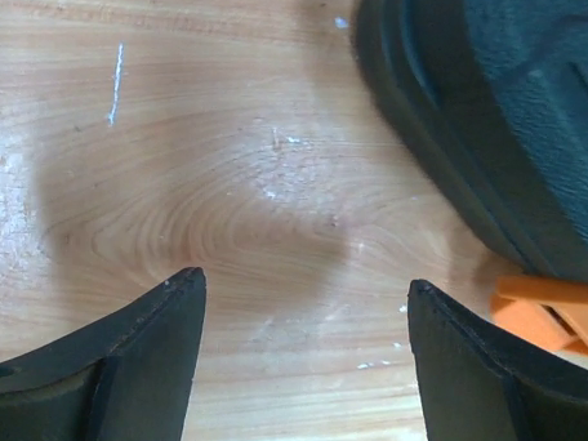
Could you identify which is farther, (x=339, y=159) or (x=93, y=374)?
(x=339, y=159)

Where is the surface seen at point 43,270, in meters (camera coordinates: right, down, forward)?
(-0.071, 0.014, 0.144)

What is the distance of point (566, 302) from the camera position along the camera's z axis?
0.151m

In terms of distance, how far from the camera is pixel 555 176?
0.119 m

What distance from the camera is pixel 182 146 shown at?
0.151 m

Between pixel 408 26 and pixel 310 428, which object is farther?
pixel 310 428

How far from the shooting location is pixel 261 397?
0.174 meters

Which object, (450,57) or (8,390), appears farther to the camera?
(450,57)

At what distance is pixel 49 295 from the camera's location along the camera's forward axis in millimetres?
146

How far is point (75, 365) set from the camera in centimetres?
7.9

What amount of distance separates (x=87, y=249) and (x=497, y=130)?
116 mm

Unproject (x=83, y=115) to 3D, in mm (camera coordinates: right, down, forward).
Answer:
(-58, -29, 141)

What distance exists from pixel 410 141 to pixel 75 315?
11.6 centimetres

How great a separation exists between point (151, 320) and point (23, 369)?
1.19 inches

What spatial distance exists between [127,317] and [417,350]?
0.251 ft

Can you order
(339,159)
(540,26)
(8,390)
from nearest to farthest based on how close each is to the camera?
1. (8,390)
2. (540,26)
3. (339,159)

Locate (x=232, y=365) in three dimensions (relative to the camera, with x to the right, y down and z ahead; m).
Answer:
(-0.020, 0.049, 0.169)

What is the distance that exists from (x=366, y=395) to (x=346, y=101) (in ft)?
0.354

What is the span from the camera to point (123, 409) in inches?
3.45

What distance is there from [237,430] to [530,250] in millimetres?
113

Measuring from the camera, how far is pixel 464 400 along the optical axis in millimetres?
94

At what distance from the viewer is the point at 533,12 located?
10.5 centimetres

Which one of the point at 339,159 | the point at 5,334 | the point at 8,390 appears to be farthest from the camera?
the point at 339,159
